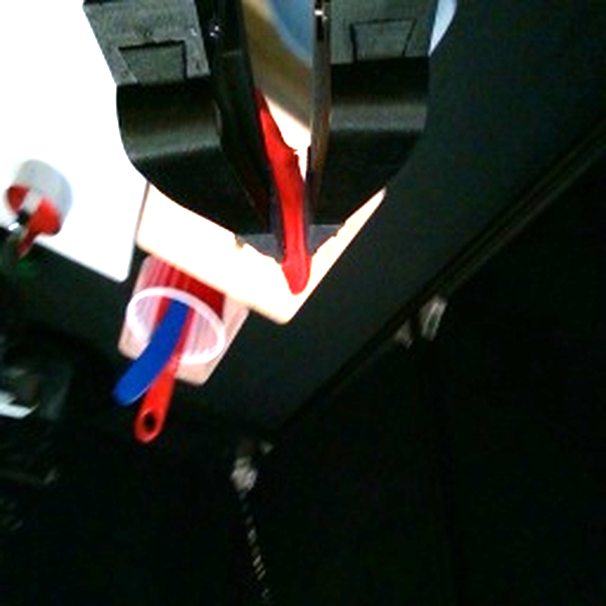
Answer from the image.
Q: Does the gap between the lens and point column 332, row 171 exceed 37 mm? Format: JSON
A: {"answer": true}
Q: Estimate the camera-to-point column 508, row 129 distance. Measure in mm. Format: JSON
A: {"answer_mm": 339}
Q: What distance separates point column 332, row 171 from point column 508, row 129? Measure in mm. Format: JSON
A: {"answer_mm": 328}
